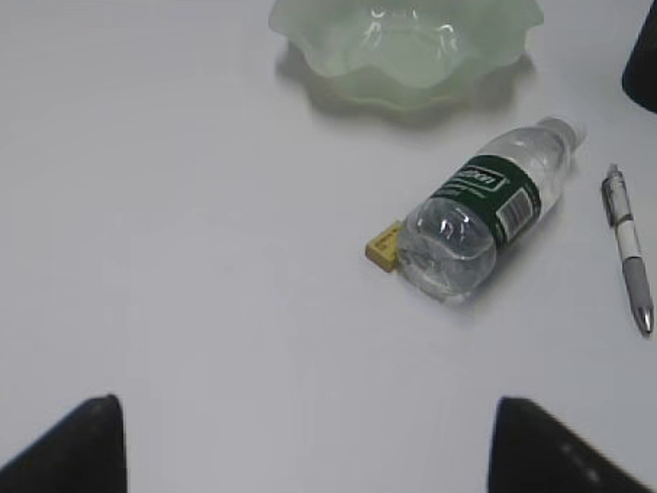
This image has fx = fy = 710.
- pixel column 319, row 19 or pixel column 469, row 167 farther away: pixel column 319, row 19
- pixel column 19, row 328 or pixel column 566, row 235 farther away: pixel column 566, row 235
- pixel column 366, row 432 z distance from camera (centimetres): 37.9
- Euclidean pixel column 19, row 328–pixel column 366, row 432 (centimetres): 21.1
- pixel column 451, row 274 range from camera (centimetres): 42.4
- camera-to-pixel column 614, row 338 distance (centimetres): 43.2
